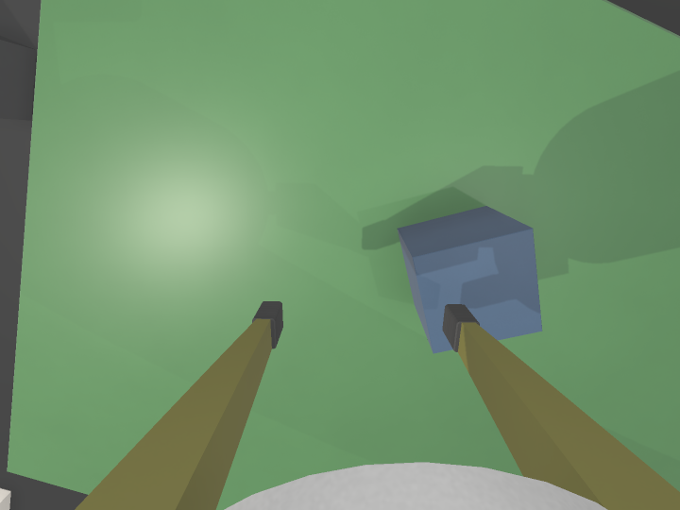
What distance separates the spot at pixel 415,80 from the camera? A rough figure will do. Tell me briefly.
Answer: The z-distance from the camera to the spot at pixel 415,80 is 20 centimetres.
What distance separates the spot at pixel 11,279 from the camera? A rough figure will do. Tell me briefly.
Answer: The z-distance from the camera to the spot at pixel 11,279 is 102 centimetres.
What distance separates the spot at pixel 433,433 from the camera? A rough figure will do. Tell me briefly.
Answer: The z-distance from the camera to the spot at pixel 433,433 is 29 centimetres.
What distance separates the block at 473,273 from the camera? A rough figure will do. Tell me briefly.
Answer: The z-distance from the camera to the block at 473,273 is 17 centimetres.
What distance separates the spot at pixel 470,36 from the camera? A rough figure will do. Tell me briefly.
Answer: The z-distance from the camera to the spot at pixel 470,36 is 19 centimetres.
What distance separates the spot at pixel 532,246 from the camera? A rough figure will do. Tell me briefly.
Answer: The z-distance from the camera to the spot at pixel 532,246 is 17 centimetres.
